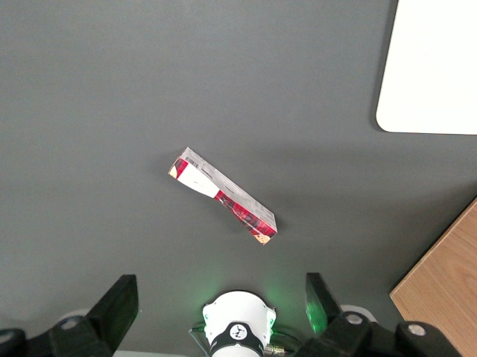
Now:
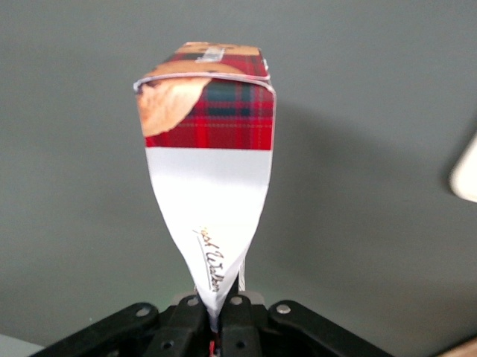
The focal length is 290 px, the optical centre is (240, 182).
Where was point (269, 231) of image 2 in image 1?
[263, 192]
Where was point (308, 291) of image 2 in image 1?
[306, 234]
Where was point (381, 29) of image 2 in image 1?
[297, 31]
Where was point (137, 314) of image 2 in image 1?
on the gripper
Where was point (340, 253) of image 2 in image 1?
[319, 196]
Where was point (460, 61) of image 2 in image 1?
[354, 39]
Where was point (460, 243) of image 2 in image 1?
[402, 165]
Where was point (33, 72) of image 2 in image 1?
[71, 116]
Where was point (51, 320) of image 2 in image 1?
hidden
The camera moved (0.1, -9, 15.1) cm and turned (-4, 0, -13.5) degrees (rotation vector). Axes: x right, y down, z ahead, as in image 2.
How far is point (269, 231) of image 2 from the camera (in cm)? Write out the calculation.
In image 1: (263, 192)
Lens distortion: small
Without the rotation = (263, 192) rotated by (4, 0, 13.5) degrees = (262, 177)
Shift in y = 177 - 231 = -54 px
Pixels from centre = 177 - 182 = -5 px
Depth = (focal length × move down - pixels from centre × move ahead) / shift = (290 × (-9) - (-5) × 15.1) / (-54) = (-2610 - (-75.5)) / (-54) = -2534.5 / (-54) = 46.9 cm
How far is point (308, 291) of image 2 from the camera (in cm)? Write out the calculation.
In image 1: (306, 234)
Lens distortion: small
Without the rotation = (306, 234) rotated by (4, 0, 13.5) degrees = (294, 227)
Shift in y = 227 - 291 = -64 px
Pixels from centre = 227 - 182 = 45 px
Depth = (focal length × move down - pixels from centre × move ahead) / shift = (290 × (-9) - 45 × 15.1) / (-64) = (-2610 - 679.5) / (-64) = -3289.5 / (-64) = 51.4 cm
